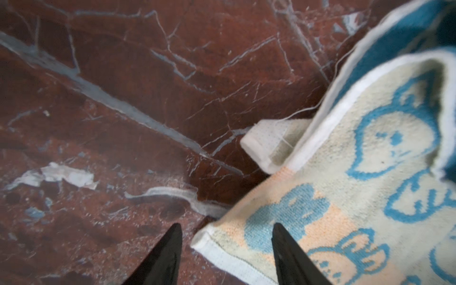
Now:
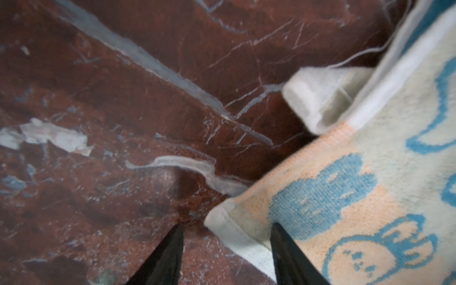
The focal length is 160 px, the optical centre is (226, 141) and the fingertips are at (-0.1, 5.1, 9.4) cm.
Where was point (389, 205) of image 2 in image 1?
[343, 221]
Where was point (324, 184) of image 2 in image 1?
[286, 207]
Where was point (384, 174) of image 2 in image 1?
[335, 197]
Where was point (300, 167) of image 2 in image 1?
[264, 196]
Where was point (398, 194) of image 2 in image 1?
[350, 212]
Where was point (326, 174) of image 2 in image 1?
[287, 200]
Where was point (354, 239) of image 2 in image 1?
[319, 250]
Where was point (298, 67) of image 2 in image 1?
[258, 116]
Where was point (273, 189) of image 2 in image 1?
[245, 214]
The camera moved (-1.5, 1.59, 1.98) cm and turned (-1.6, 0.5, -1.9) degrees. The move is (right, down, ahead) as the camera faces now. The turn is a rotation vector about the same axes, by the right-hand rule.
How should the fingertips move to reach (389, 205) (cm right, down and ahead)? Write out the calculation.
Match in image 1: (343, 221)
Lens distortion: small
With the camera's turn undone = (343, 221) rotated by (1.6, -0.5, 1.9) degrees = (337, 219)
Parallax in x = 337 - 389 = -52 px
Pixels from centre = 337 - 226 = 111 px
Depth = (focal length * move right - pixels from centre * move ahead) / parallax = (160 * (-1.5) - 111 * 1.98) / (-52) = (-240 - 219.78) / (-52) = -459.78 / (-52) = 8.8 cm
Right of the camera: about 8.9 cm
Down from the camera: about 3.3 cm
Offset = (right, down, depth) - fingertips = (8.9, 3.3, 8.8) - (-0.1, 5.1, 9.4) = (9.0, -1.8, -0.6) cm
Would the fingertips close on that exact spot? no
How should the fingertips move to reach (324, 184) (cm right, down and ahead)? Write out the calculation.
Match in image 1: (286, 207)
Lens distortion: small
With the camera's turn undone = (286, 207) rotated by (1.6, -0.5, 1.9) degrees = (282, 204)
Parallax in x = 282 - 324 = -42 px
Pixels from centre = 282 - 226 = 56 px
Depth = (focal length * move right - pixels from centre * move ahead) / parallax = (160 * (-1.5) - 56 * 1.98) / (-42) = (-240 - 110.88) / (-42) = -350.88 / (-42) = 8.4 cm
Right of the camera = (x - centre x) * depth / focal length = (324 - 226) * 8.4 / 160 = 5.1 cm
Down from the camera = (y - centre y) * depth / focal length = (184 - 141) * 8.4 / 160 = 2.3 cm
Offset = (right, down, depth) - fingertips = (5.1, 2.3, 8.4) - (-0.1, 5.1, 9.4) = (5.2, -2.8, -1.0) cm
Would the fingertips close on that exact spot? no
